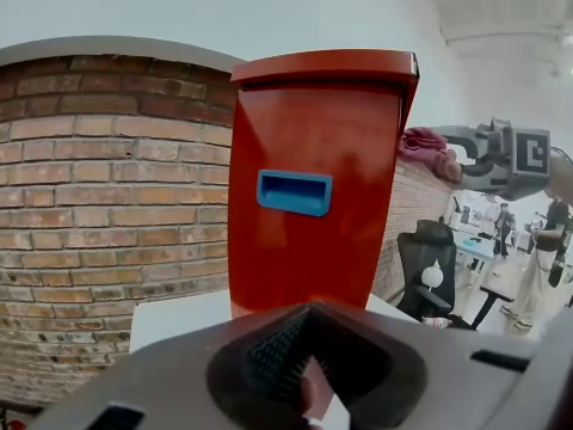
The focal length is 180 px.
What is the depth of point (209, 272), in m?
0.54
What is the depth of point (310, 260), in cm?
17.1
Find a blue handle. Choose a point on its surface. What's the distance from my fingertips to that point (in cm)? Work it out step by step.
Where the fingertips would meet: at (321, 295), depth ≈ 11.0 cm
Blue handle: at (294, 190), depth ≈ 17.3 cm
Forward = object depth - fingertip depth = 17.3 - 11.0 = 6.3 cm
Right of the fingertips ≈ -2.3 cm
Down from the fingertips ≈ -7.5 cm
Distance = √(forward² + right² + down²) = √(6.3² + (-2.3)² + (-7.5)²) = 10.1 cm
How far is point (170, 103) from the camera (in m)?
0.36
